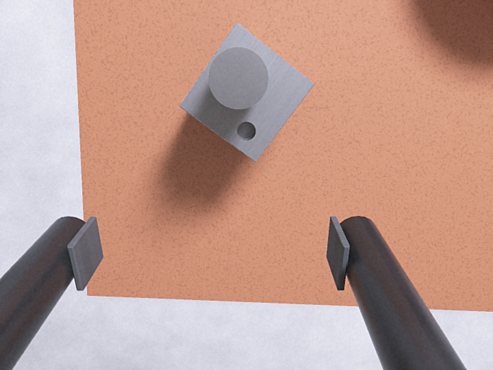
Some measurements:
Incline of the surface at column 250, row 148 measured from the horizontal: 0°
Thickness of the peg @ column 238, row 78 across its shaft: 31mm
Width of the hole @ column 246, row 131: 13mm
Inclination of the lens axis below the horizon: 76°
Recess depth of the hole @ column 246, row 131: 13mm
